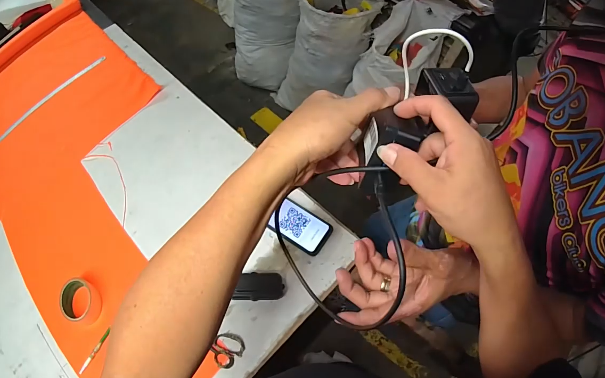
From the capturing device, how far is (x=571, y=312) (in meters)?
0.31

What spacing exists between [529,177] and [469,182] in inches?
7.10

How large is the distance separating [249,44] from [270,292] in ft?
4.67

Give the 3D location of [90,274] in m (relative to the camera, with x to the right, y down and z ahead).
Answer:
(-0.444, 0.158, 0.558)

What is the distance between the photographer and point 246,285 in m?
0.57

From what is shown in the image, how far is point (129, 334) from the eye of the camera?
0.20 m

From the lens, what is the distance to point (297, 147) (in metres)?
0.26

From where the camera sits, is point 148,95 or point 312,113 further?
point 148,95

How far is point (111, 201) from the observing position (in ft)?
2.13

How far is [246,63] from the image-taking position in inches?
67.18

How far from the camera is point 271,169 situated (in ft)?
0.82

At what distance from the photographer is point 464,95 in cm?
28.5

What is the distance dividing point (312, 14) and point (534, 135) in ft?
3.78

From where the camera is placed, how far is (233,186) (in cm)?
25.2

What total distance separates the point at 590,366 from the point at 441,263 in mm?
1648

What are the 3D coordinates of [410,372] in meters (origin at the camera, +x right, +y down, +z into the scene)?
(0.463, 0.811, 1.234)

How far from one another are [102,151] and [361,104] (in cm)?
70.0

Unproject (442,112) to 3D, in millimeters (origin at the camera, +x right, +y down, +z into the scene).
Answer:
(107, -62, 235)

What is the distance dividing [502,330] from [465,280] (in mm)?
73

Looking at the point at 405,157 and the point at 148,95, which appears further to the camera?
the point at 148,95
